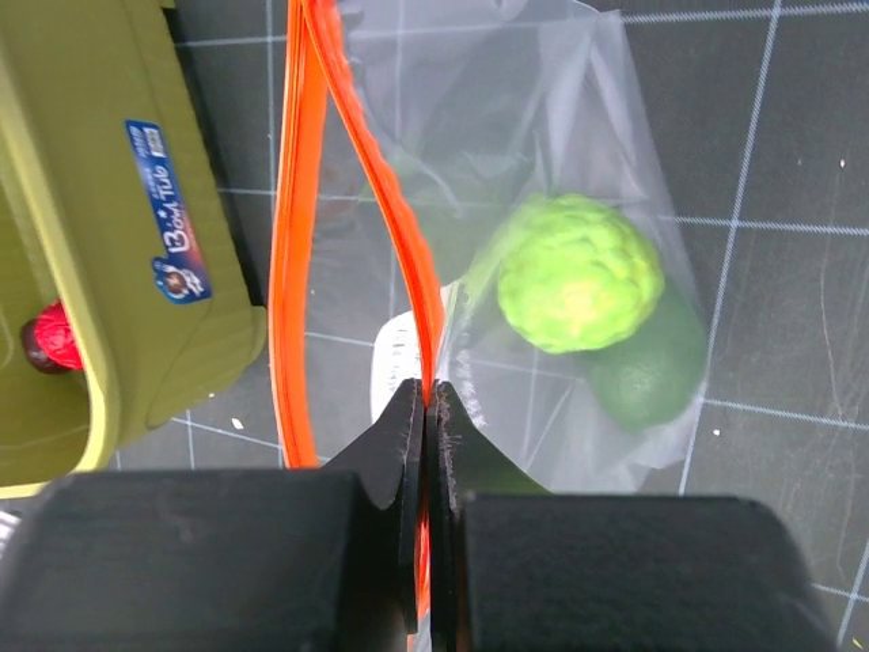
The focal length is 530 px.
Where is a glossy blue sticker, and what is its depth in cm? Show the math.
Position in the image: (170, 211)
Edge pixels: (142, 121), (188, 303)
Size in pixels = sqrt((188 - 142)^2 + (303 - 121)^2) = 188 px
True size: about 11.9 cm
Distance from the camera = focal length * true size / size in pixels = 530 * 11.9 / 188 = 33.5 cm
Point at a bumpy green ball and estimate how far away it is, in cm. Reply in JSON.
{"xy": [580, 272], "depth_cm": 28.6}
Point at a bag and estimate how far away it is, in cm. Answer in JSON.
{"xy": [516, 109], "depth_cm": 32.6}
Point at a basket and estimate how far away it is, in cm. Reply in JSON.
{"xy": [122, 340], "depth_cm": 29.3}
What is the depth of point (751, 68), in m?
0.279
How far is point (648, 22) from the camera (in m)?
0.291
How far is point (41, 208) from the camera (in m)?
0.263
